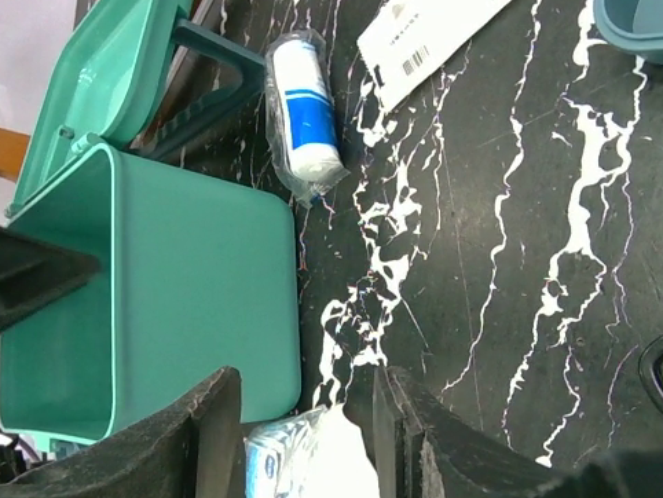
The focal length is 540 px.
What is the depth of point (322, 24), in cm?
34.9
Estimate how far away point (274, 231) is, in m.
0.327
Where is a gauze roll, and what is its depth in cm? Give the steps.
Position in the image: (304, 117)
Edges: (285, 33), (314, 198)
Apparent size = √((314 − 285)² + (198 − 33)²) = 168 px
True size ≈ 10.6 cm
Distance = focal length × true size / apparent size = 540 × 10.6 / 168 = 34.1 cm
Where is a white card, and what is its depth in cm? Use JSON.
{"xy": [444, 21], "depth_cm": 27.6}
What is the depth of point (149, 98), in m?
0.285
